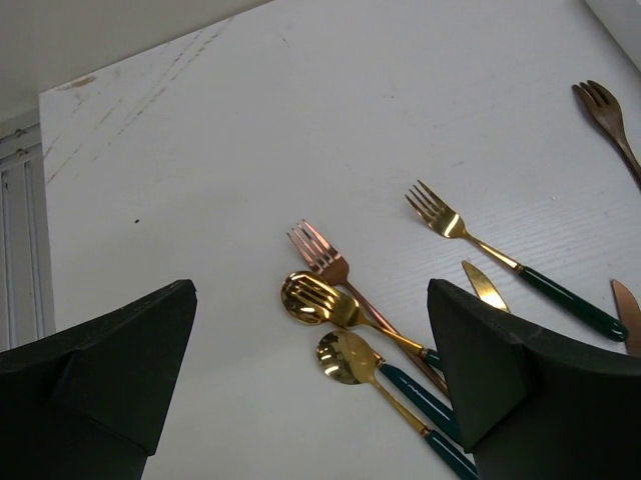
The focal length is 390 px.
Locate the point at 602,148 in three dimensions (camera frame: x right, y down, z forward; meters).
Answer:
(0.238, -0.083, 0.330)

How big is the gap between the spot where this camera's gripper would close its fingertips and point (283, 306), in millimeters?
187

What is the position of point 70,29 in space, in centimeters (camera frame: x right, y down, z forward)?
(-26.5, -22.7, 40.7)

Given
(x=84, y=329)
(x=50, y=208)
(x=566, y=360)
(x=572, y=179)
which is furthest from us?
(x=50, y=208)

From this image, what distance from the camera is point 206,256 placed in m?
0.36

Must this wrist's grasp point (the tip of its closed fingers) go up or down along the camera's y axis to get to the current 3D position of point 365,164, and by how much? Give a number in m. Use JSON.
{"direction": "up", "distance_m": 0.091}

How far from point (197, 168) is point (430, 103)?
23.5 cm

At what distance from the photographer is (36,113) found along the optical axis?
0.47 m

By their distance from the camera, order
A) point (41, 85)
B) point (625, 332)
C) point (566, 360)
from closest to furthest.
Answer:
point (566, 360) < point (625, 332) < point (41, 85)

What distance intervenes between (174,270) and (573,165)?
36.2 centimetres

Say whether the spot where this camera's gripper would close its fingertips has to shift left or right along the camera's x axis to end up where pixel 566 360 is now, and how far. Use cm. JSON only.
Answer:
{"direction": "right", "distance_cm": 5.0}

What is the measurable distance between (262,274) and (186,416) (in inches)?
5.13

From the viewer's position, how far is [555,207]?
1.053 ft

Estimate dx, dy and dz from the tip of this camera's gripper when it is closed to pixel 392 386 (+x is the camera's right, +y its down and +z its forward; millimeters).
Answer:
(58, 91, 148)

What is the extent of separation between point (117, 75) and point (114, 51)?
0.084 ft

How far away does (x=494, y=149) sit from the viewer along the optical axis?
0.35 m

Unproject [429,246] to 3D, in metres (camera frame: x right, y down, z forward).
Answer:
(0.088, 0.001, 0.327)

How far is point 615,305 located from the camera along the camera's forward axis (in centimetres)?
29.1

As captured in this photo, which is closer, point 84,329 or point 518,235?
point 84,329

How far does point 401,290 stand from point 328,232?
8.1cm

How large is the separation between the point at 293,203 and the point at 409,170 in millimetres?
108

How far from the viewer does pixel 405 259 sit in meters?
0.33

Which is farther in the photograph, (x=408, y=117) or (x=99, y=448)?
(x=408, y=117)

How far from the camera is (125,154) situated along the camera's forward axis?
412 mm

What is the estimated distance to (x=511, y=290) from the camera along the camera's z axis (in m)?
0.30

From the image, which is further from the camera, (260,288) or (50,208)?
(50,208)

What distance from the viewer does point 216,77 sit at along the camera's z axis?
0.42m
